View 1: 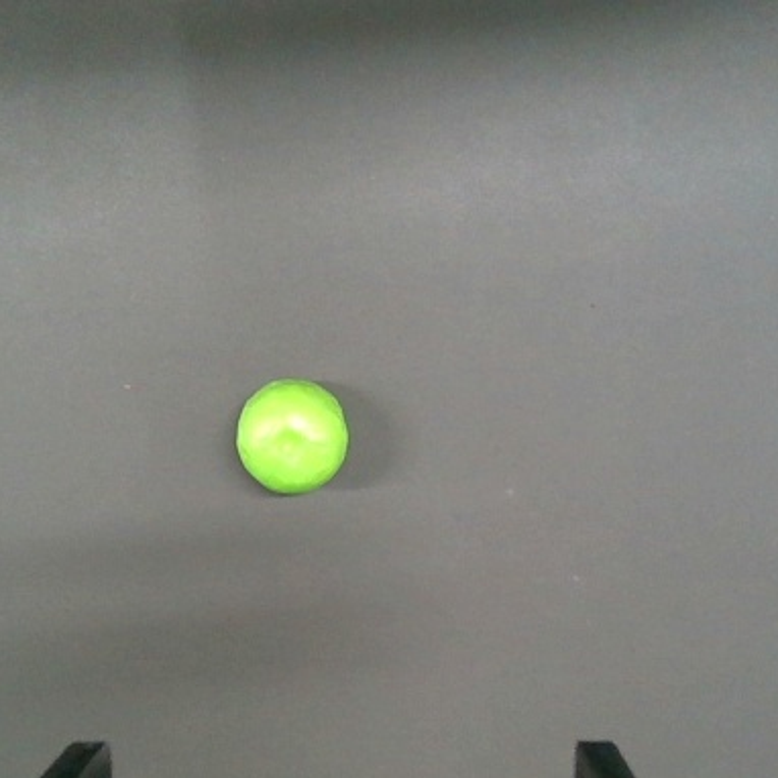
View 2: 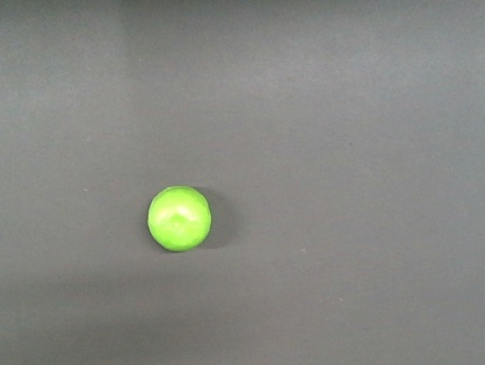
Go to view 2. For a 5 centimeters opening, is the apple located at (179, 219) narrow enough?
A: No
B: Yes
A
